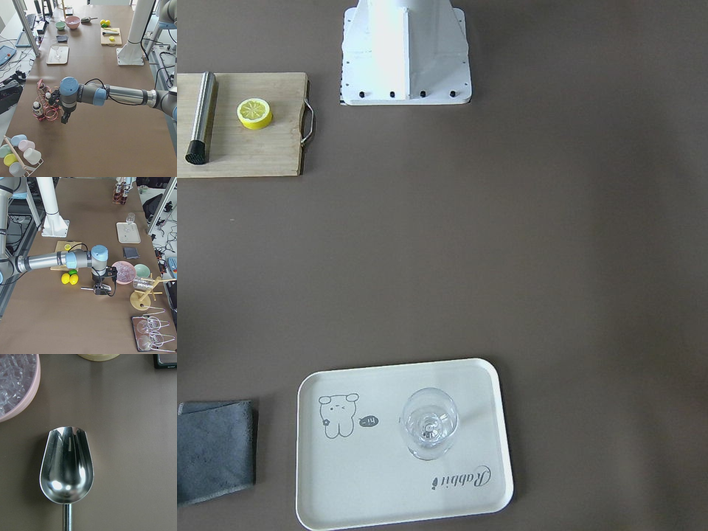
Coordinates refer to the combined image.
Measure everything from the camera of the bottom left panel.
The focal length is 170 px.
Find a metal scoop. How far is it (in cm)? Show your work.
Location: (66, 468)
Opposite edges: (40, 474), (92, 482)
Size in the image = √((92 - 40)² + (482 - 474)²) = 53 px
Physical size ≈ 9.9 cm
Depth = focal length × physical size / size in the image = 170 × 9.9 / 53 = 31.8 cm
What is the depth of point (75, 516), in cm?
35.4
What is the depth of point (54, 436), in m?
0.336
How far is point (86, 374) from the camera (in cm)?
36.5
